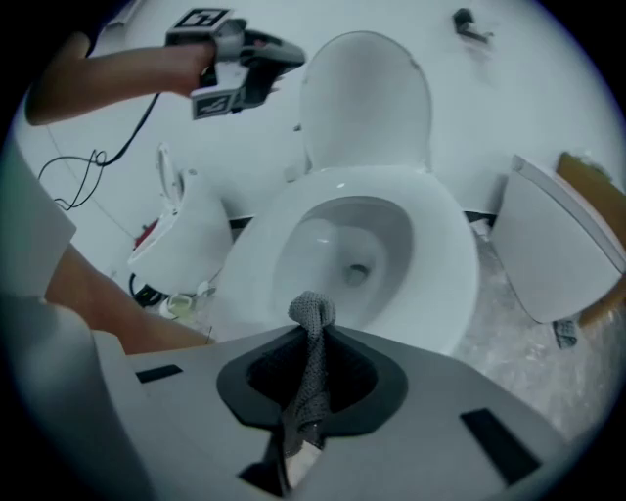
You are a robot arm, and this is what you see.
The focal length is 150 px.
Prompt: Which is farther out, pixel <220, 173> or pixel <400, 139>?
Response: pixel <220, 173>

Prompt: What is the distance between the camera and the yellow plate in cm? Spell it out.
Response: not in this picture

Prompt: Point to the grey knitted cloth.
Response: <311, 318>

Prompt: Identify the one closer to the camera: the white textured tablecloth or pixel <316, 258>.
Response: not visible

Prompt: Distance of the bowl at <342, 250> from the lens in cm? Spell it out.
Response: forty-eight centimetres

Prompt: What's the camera's distance to pixel <229, 171> in cm? Spell it out.
Response: eighty-eight centimetres

